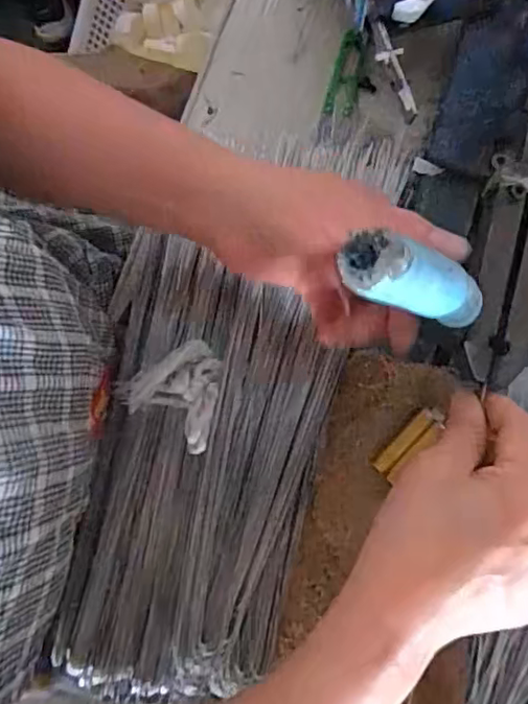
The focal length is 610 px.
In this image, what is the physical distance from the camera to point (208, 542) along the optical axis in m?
0.408

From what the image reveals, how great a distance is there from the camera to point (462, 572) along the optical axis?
240mm

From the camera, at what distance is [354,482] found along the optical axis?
398 mm

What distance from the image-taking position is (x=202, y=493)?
1.349 feet

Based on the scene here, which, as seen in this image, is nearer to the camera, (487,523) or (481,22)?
(487,523)

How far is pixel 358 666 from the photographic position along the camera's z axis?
24.5 centimetres

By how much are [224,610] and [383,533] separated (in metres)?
0.178

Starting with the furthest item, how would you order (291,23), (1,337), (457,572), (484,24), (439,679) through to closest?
1. (291,23)
2. (484,24)
3. (439,679)
4. (1,337)
5. (457,572)

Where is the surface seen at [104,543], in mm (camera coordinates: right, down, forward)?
(-98, 116, 405)

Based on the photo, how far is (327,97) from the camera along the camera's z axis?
18.90 inches

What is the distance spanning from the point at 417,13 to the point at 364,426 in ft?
0.959

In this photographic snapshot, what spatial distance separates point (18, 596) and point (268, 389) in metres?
0.192

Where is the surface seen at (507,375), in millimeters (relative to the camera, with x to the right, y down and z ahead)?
(121, 11, 295)

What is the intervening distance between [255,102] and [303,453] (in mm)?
286

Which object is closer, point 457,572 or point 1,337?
point 457,572

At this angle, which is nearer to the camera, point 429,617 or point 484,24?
point 429,617

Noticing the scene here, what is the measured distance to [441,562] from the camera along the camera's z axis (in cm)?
24.4

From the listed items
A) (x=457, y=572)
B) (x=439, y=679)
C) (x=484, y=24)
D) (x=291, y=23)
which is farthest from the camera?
(x=291, y=23)

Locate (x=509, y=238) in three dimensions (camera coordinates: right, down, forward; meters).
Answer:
(0.129, -0.060, 0.305)

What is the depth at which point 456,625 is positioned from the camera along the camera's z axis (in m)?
0.251

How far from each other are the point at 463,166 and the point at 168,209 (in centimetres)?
22.6

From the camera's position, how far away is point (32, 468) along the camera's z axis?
0.283 meters

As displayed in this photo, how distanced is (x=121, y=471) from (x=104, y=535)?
39 mm
